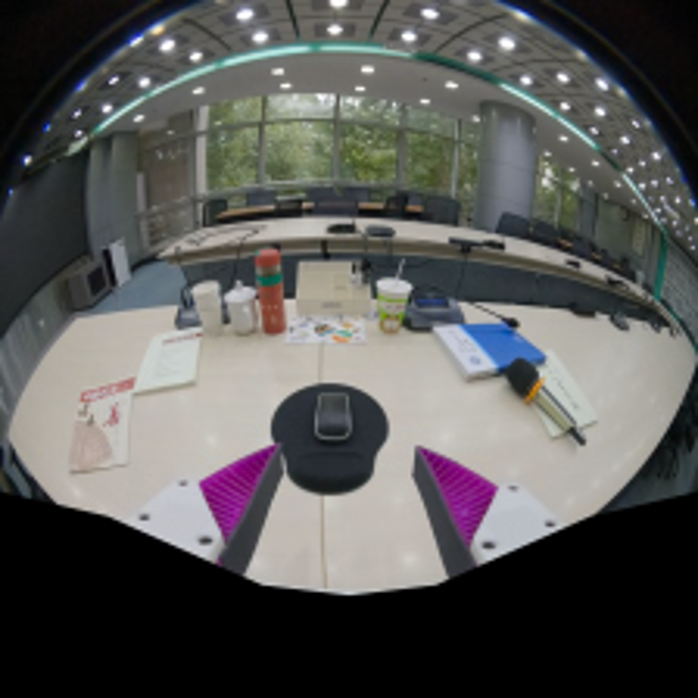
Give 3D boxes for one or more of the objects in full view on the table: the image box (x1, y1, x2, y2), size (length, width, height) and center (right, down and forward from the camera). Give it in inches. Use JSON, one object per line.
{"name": "black mouse pad", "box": [271, 383, 390, 495], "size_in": [8.6, 8.0, 0.6], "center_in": [-1.6, 5.7, 18.2]}

